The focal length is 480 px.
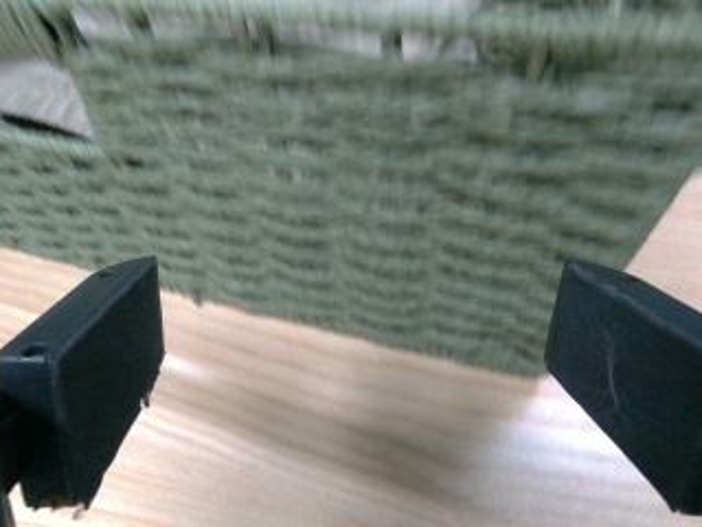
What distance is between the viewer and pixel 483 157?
10.8 centimetres

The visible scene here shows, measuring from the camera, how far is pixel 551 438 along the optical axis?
0.161 metres

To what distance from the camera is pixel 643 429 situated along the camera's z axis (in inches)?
3.05

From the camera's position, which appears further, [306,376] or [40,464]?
[306,376]

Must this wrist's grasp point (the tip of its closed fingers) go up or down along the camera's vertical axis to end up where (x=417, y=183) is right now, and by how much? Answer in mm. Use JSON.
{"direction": "up", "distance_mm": 26}

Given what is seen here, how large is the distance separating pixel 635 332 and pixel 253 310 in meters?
0.138

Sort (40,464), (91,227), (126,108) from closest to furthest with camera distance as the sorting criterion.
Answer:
(40,464)
(126,108)
(91,227)

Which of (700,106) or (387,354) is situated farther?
(387,354)

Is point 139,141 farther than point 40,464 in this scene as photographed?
Yes

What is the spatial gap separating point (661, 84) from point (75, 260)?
0.693 feet

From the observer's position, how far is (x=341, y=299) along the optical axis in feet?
0.542

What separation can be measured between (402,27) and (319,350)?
121 mm

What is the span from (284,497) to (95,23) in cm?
14.4

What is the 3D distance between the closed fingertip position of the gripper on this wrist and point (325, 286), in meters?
0.050

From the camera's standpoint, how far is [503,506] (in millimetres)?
149

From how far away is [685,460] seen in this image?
7.1cm

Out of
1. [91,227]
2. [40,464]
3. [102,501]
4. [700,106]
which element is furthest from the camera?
[91,227]

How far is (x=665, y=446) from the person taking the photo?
7.4cm

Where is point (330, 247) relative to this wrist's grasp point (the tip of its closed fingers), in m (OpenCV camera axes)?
(-0.005, -0.011, 0.033)

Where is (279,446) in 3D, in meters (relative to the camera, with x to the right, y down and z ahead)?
(-0.024, 0.062, 0.159)

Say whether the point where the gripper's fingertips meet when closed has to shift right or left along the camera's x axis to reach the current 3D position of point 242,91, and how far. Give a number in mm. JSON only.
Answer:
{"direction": "left", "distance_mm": 24}

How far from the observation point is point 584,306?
0.088 metres

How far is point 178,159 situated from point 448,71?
3.15 inches

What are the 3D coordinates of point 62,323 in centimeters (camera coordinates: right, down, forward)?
(-4.2, 0.9, 6.6)

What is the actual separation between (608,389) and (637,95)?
5.3 cm

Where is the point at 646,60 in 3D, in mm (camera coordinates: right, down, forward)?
(51, -35, 87)

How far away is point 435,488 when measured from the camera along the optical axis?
152 millimetres
